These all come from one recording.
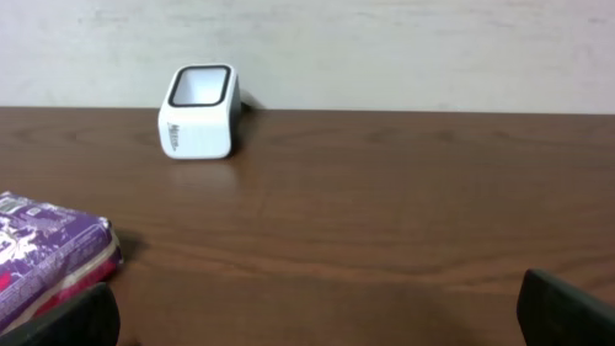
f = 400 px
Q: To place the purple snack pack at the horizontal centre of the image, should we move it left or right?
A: Right.
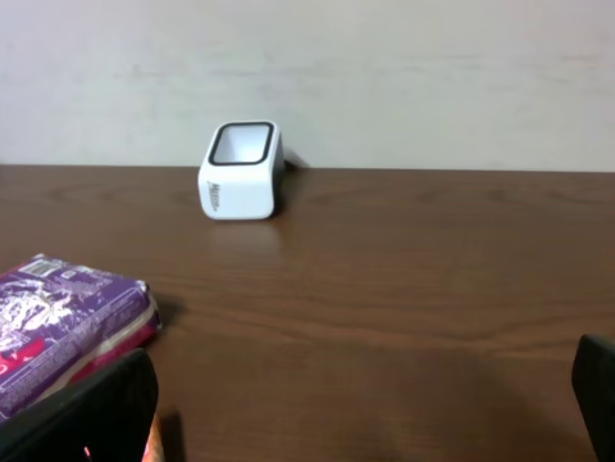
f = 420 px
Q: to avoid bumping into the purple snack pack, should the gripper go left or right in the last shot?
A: Right.
